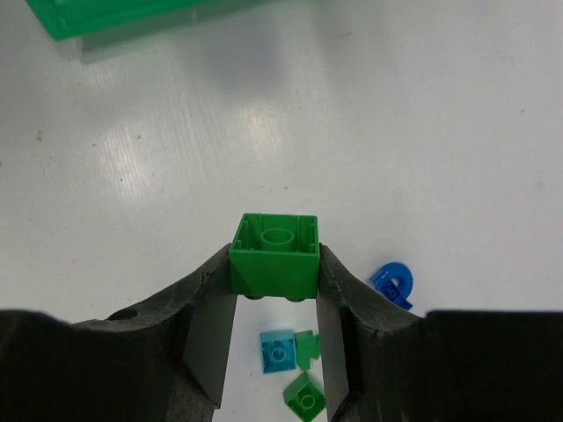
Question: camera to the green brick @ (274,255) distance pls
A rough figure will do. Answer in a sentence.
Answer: It's roughly 12 cm from the lens.

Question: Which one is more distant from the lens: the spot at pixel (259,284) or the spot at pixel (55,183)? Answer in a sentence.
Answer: My answer is the spot at pixel (55,183).

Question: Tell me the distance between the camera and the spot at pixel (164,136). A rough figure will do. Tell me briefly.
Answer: Roughly 32 cm.

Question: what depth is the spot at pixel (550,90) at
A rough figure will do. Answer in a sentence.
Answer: The depth is 37 cm.

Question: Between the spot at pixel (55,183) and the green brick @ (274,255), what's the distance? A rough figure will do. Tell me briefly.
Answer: Looks like 28 cm.

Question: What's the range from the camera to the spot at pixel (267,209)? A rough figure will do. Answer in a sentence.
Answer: Its depth is about 33 cm.

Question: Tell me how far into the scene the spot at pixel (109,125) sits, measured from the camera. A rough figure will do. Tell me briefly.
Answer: Around 31 cm.

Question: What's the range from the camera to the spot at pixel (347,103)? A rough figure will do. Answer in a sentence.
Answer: It's roughly 34 cm from the lens.

